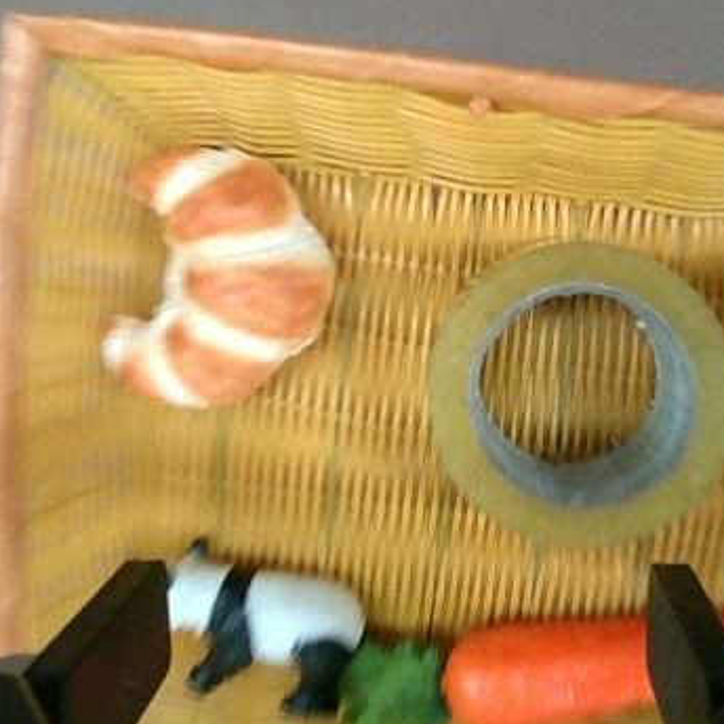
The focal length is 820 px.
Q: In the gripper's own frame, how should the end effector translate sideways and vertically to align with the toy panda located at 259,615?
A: Left 69 millimetres, then down 74 millimetres.
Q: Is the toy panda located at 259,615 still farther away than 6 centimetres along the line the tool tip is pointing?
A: Yes.
